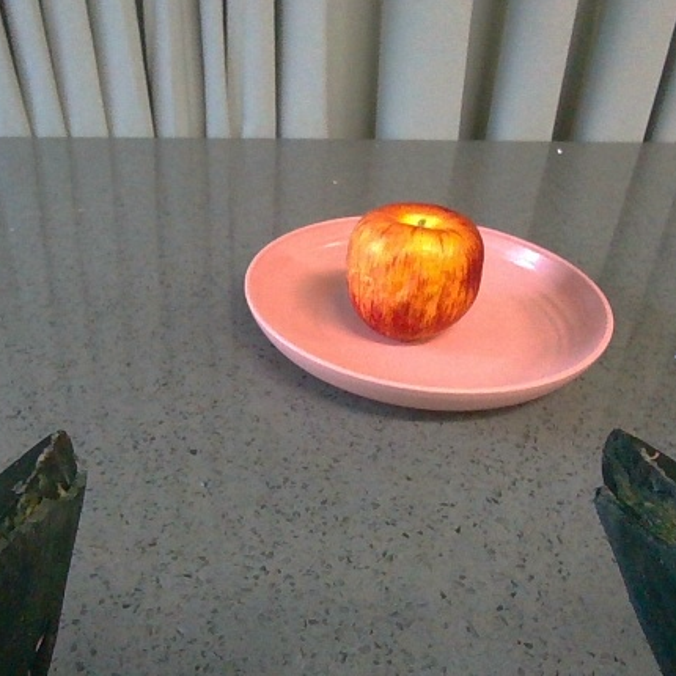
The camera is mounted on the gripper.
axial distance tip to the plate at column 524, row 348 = 8 in
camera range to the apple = 12 in
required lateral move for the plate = right
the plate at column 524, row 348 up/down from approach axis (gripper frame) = 4 in down
